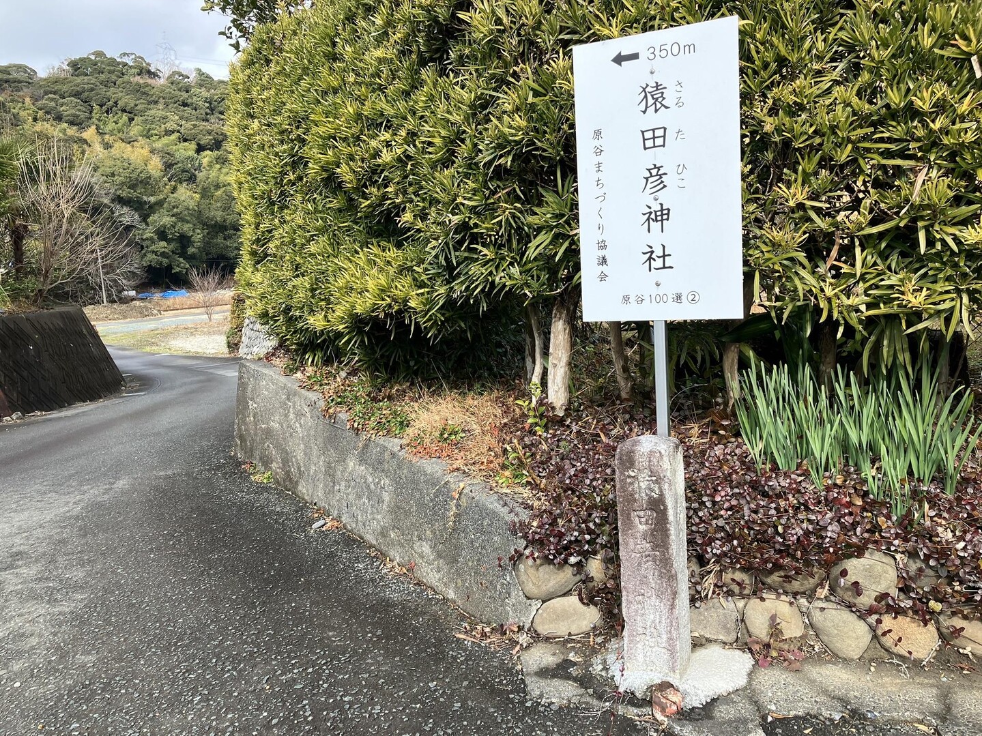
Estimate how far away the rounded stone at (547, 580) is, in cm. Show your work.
Opposite edges: (515, 564), (581, 579)
True size ≈ 32.2 cm
Size in pixels = sqrt((581 - 515)^2 + (579 - 564)^2) = 68 px
Focal length ≈ 600 px
Depth = focal length * true size / size in pixels = 600 * 32.2 / 68 = 284.1 cm
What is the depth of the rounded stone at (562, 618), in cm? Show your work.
Opposite edges: (532, 622), (600, 614)
True size ≈ 32.7 cm
Size in pixels = sqrt((600 - 532)^2 + (622 - 614)^2) = 68 px
Depth = focal length * true size / size in pixels = 600 * 32.7 / 68 = 288.5 cm
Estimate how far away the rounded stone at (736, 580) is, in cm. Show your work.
Opposite edges: (722, 579), (754, 579)
True size ≈ 14.2 cm
Size in pixels = 754 - 722 = 32 px
Depth = focal length * true size / size in pixels = 600 * 14.2 / 32 = 266.2 cm
